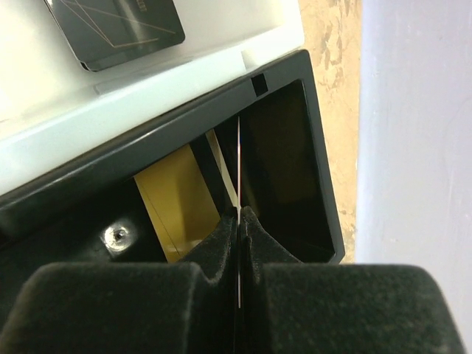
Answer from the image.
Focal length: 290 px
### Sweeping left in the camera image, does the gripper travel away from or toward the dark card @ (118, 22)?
toward

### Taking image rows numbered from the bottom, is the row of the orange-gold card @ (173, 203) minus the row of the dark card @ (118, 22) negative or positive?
negative

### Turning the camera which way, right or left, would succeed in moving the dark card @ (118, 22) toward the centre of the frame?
left

